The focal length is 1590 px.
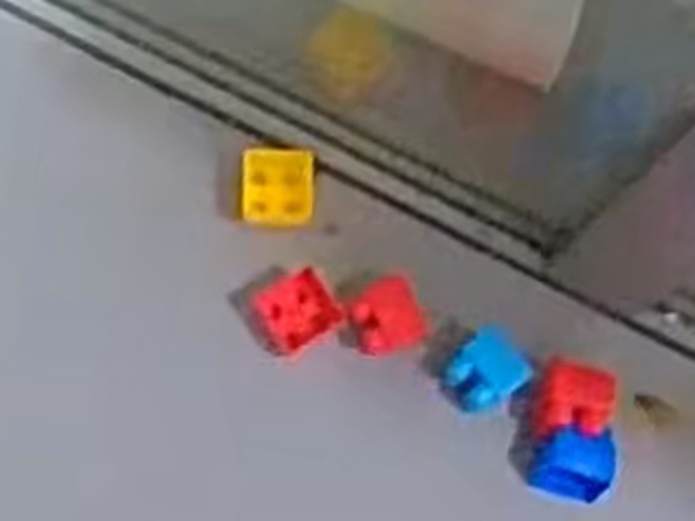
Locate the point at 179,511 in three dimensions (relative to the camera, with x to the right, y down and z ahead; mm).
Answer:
(-49, 73, 460)

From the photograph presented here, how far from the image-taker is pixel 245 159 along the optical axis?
0.474 meters

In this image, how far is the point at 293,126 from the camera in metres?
0.487

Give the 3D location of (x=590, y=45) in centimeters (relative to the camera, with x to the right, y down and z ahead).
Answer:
(7.4, -6.5, 48.7)

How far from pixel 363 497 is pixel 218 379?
0.181 ft

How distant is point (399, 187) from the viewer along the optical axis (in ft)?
1.614

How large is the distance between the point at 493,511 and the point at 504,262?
77 millimetres

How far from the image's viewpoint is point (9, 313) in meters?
0.459

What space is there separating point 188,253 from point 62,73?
67 mm

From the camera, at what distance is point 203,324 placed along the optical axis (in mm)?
470

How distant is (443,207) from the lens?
1.615 ft

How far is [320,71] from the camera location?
48.9cm

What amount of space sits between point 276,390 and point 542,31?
136 millimetres

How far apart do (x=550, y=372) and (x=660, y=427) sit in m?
0.044

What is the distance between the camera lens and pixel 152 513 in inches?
18.02

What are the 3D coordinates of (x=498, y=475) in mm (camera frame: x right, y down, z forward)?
(44, 64, 469)

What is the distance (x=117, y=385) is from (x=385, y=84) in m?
0.123

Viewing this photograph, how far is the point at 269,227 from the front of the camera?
477 mm
